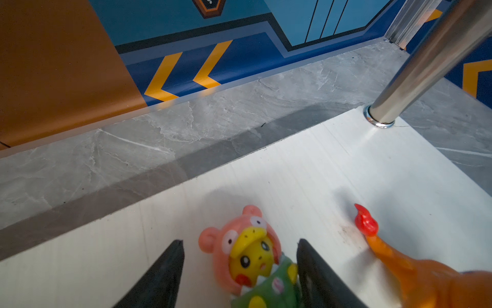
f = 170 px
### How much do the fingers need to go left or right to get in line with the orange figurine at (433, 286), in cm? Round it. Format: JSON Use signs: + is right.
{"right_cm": 11}

